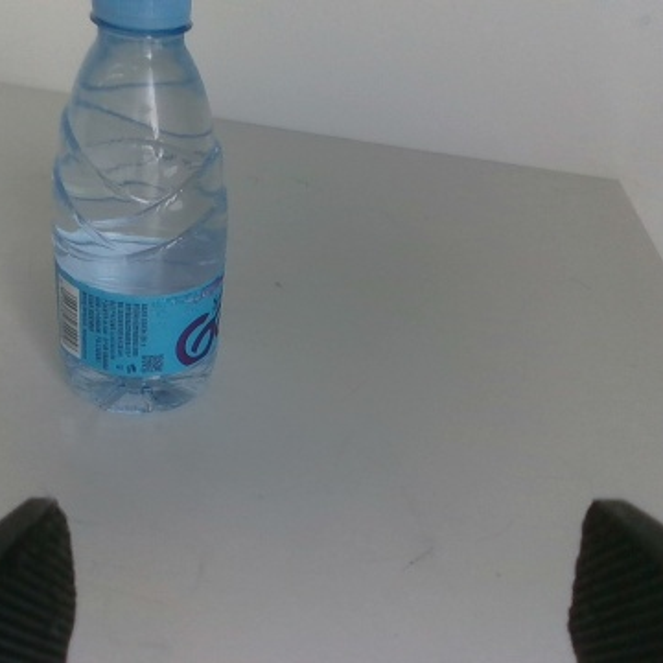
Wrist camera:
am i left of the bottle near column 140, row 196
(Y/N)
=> N
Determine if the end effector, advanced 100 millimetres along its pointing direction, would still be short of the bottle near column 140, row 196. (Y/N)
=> Y
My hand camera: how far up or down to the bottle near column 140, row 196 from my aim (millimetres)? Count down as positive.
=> -17
